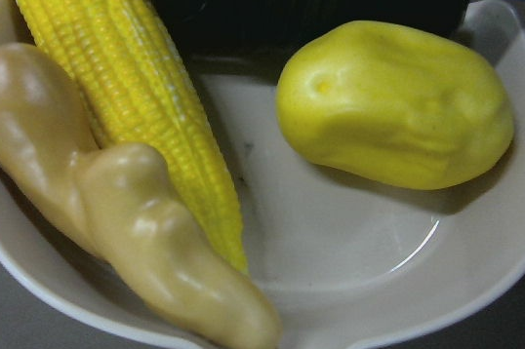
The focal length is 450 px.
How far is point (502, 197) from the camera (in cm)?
18.0
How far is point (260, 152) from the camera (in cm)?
21.4
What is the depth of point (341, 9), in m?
0.193
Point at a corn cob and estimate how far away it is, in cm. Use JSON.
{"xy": [85, 6], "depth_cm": 17.1}
